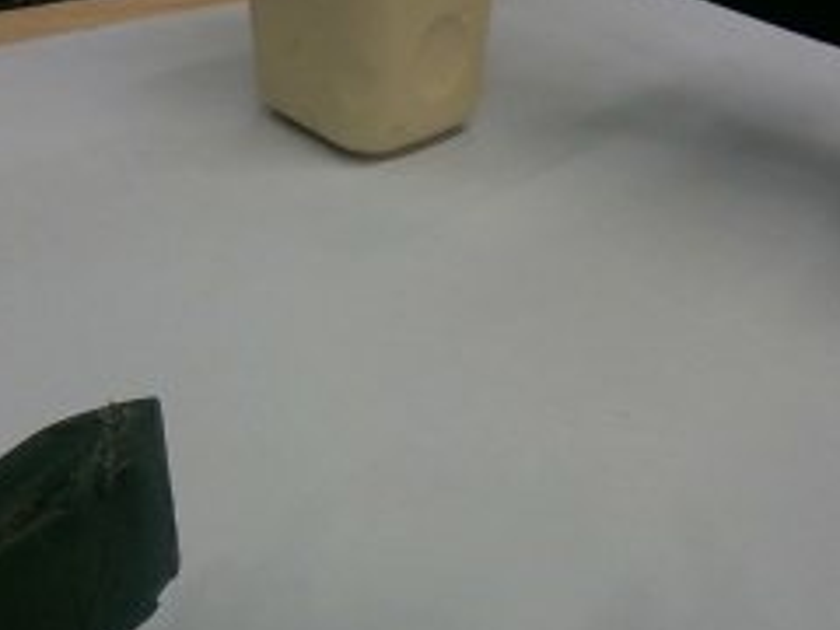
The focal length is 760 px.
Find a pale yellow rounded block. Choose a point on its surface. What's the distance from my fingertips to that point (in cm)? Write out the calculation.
Where the fingertips would meet: at (540, 453), depth ≈ 11.4 cm
Pale yellow rounded block: at (369, 47), depth ≈ 28.7 cm
Ahead = object depth − fingertip depth = 28.7 − 11.4 = 17.3 cm
Right of the fingertips ≈ -5.0 cm
Down from the fingertips ≈ -14.3 cm
Straight-line distance = √(ahead² + right² + down²) = √(17.3² + (-5.0)² + (-14.3)²) = 23.0 cm
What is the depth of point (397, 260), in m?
0.28
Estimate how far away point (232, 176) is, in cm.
30.4
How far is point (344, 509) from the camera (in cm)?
19.5
